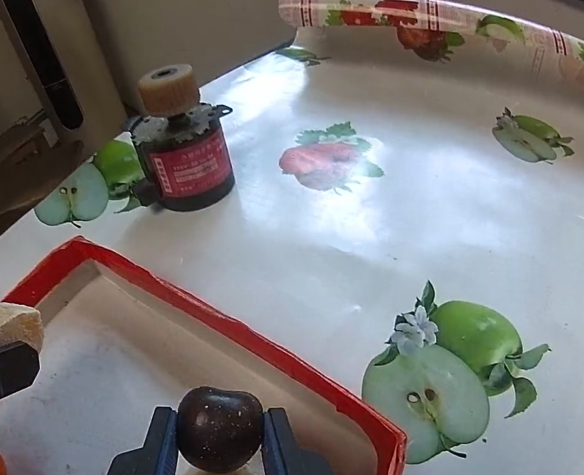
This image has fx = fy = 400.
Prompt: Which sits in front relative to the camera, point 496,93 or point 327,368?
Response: point 327,368

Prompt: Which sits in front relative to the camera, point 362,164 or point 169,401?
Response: point 169,401

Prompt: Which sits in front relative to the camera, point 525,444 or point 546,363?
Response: point 525,444

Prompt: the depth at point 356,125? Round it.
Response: 32 cm

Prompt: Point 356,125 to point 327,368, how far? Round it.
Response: 21 cm

